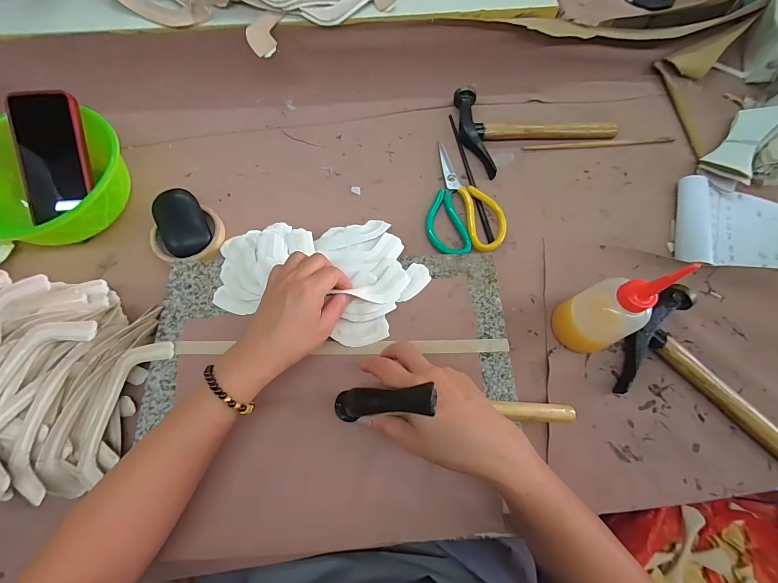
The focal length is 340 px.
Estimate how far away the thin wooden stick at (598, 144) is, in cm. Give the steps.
Edge pixels: (521, 148), (675, 139)
Actual size ≈ 23.2 cm
Size in the image = √((675 - 521)² + (148 - 139)²) = 154 px
Distance from the camera = focal length · actual size / size in the image = 340 · 23.2 / 154 = 51.2 cm
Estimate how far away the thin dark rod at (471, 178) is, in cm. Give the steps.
Edge pixels: (449, 115), (492, 242)
Actual size ≈ 19.4 cm
Size in the image = √((492 - 449)² + (242 - 115)²) = 134 px
Distance from the camera = focal length · actual size / size in the image = 340 · 19.4 / 134 = 49.2 cm
